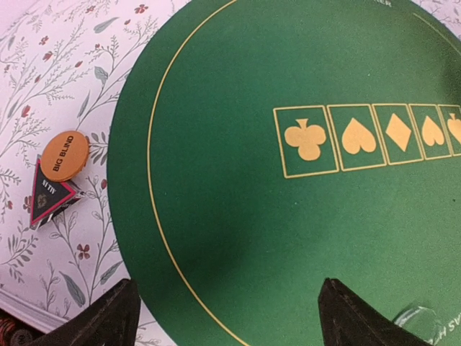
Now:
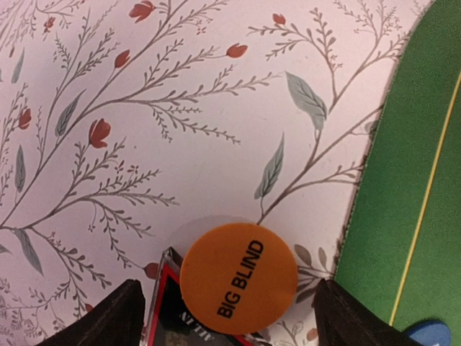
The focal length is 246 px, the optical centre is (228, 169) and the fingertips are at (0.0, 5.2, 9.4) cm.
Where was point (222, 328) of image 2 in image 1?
[54, 176]
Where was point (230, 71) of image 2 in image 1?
[75, 72]
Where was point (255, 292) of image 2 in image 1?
[68, 157]
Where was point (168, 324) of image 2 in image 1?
[39, 190]
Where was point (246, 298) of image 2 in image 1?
[65, 160]
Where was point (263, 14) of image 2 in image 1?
[91, 45]
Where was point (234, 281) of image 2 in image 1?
[60, 154]
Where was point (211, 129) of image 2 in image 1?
[65, 96]
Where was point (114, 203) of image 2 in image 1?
[27, 138]
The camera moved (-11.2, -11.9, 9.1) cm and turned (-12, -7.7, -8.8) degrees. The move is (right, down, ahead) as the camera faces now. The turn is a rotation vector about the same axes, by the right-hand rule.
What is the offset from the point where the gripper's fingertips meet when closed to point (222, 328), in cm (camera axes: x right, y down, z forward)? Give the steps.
Match in image 1: (54, 176)
Lens distortion: too large to triangulate
Depth by eye ~ 8.7 cm
Right of the camera ~ -0.2 cm
Down from the camera ~ 6.5 cm
From the fingertips = (right, down, depth) - fingertips = (-0.2, 6.5, 8.7) - (0.0, 5.2, 9.4) = (-0.2, 1.3, -0.7) cm
Between the fingers? yes
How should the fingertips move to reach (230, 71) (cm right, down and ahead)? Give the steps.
Match in image 1: (75, 72)
Lens distortion: too large to triangulate
Depth by eye ~ 10.5 cm
Right of the camera ~ 0.1 cm
Down from the camera ~ -4.4 cm
From the fingertips = (right, down, depth) - fingertips = (0.1, -4.4, 10.5) - (0.0, 5.2, 9.4) = (0.1, -9.6, 1.1) cm
Between the fingers? no
